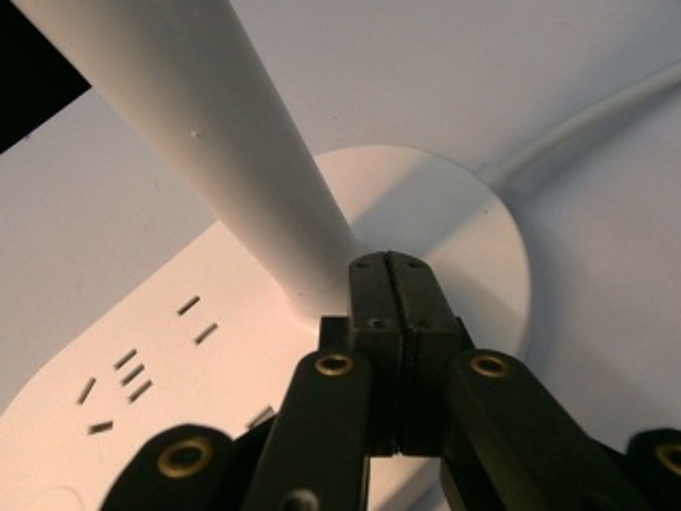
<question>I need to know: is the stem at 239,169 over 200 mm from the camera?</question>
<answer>no</answer>
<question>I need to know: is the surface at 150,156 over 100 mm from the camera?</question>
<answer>yes</answer>
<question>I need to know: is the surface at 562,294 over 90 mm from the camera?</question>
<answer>yes</answer>
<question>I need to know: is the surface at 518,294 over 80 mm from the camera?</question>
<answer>yes</answer>
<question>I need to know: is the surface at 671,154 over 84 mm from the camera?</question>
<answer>yes</answer>
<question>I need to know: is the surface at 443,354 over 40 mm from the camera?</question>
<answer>yes</answer>
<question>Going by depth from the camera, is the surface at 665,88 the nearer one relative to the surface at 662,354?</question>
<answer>no</answer>
